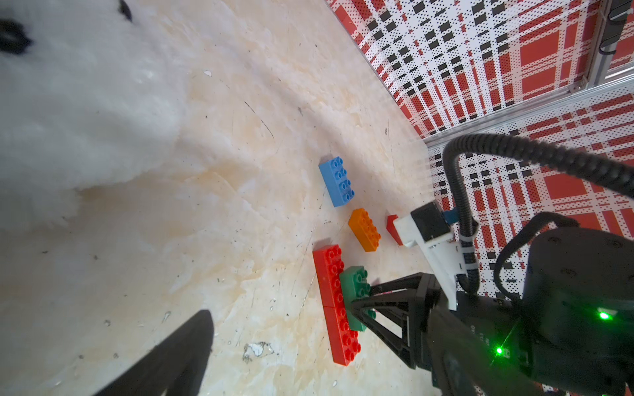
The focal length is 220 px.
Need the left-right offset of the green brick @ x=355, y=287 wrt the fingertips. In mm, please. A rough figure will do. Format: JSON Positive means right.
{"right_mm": 42}
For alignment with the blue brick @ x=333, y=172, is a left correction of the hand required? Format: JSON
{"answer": false}
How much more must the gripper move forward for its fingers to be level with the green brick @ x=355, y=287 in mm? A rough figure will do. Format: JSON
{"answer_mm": 129}
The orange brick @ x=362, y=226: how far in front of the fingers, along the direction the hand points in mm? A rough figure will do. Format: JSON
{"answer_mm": 228}
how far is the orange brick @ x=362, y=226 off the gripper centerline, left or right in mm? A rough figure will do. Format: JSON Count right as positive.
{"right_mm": 66}
